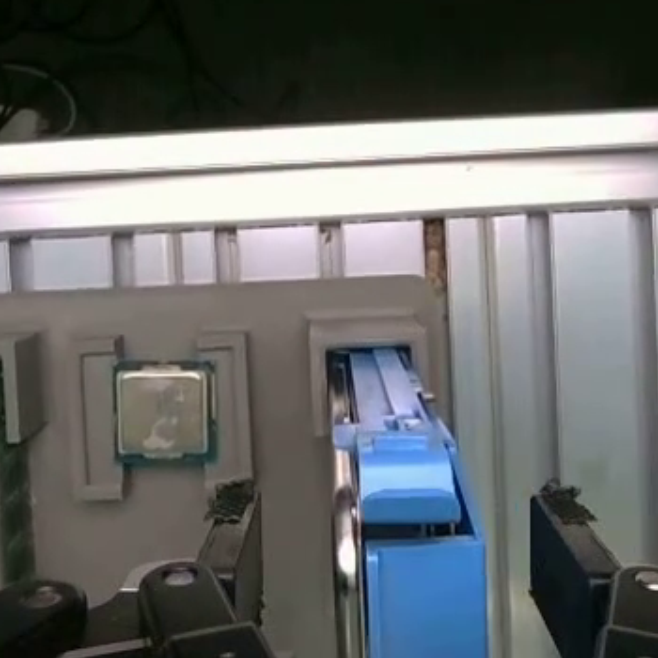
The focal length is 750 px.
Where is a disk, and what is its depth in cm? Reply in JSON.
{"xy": [407, 536], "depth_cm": 12.8}
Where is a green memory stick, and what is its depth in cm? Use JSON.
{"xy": [17, 469], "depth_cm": 26.5}
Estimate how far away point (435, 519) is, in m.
0.126
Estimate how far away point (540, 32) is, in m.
1.083
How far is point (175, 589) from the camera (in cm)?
9.9
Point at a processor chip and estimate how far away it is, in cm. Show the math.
Location: (164, 412)
Edge pixels: (115, 413), (212, 411)
Apparent span = sqrt((212 - 115)**2 + (413 - 411)**2) = 97 px
Actual span ~ 3.5 cm
Distance from the camera = focal length * actual span / apparent span = 750 * 3.5 / 97 = 27.1 cm
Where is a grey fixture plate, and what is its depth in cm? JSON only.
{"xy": [297, 309], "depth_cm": 27.4}
